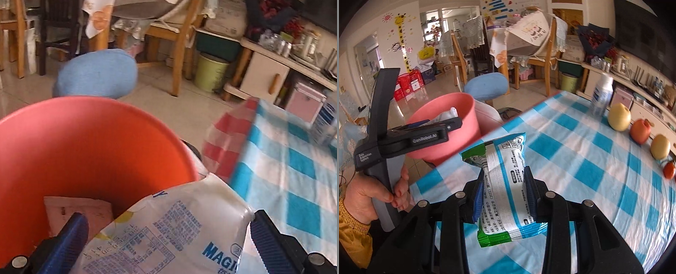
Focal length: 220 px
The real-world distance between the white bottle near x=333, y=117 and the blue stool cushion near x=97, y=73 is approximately 19.5 inches.
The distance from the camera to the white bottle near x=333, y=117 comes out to 13.6 inches.
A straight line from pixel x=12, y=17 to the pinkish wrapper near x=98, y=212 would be 65.0 inches long.
